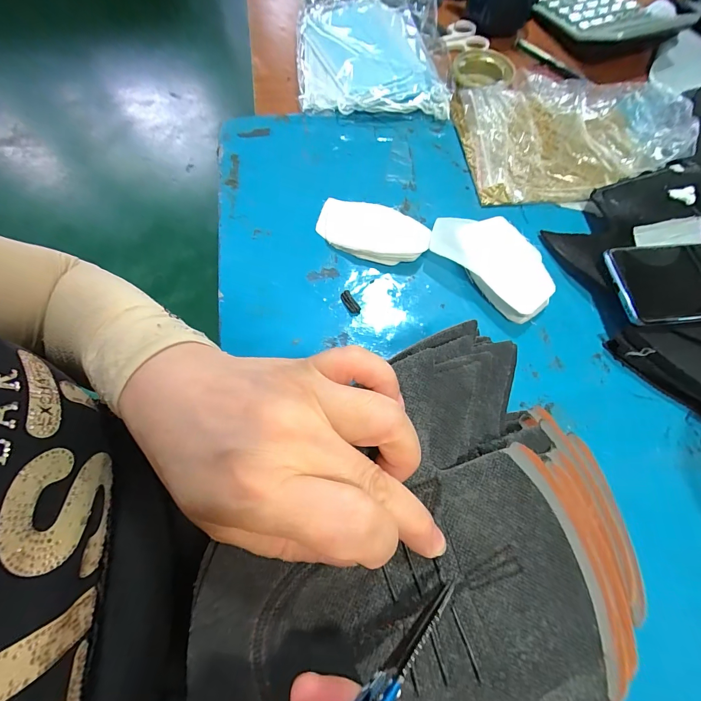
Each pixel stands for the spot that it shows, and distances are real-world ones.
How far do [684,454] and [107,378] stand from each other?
38.7cm

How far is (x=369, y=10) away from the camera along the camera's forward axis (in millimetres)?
434

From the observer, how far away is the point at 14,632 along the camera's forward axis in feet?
0.428

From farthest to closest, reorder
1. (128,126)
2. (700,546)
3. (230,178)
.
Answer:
(128,126), (230,178), (700,546)

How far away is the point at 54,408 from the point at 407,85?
17.12 inches

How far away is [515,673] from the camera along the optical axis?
0.136 m

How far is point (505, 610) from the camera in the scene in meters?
0.143

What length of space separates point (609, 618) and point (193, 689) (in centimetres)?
17.9

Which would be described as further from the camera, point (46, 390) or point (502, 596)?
point (46, 390)

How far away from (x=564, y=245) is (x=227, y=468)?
1.126 feet

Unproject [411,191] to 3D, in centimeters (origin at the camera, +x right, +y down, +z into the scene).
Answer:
(6.2, -16.2, 34.6)

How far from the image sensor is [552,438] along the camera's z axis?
0.602 ft

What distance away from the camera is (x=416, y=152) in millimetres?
373

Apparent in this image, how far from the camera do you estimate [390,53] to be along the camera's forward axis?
1.284 ft

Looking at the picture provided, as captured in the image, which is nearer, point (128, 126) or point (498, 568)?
point (498, 568)

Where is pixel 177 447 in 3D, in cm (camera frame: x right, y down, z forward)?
(-6.8, 3.8, 13.4)

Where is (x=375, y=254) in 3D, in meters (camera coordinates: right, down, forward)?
(0.022, -0.084, 0.296)

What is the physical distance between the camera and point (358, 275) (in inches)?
11.80

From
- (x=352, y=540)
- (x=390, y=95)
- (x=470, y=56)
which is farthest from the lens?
(x=470, y=56)

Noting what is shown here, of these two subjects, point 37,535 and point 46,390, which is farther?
point 46,390

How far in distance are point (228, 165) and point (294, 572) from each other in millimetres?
364

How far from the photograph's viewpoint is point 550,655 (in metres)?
0.138

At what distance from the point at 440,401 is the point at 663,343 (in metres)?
0.219
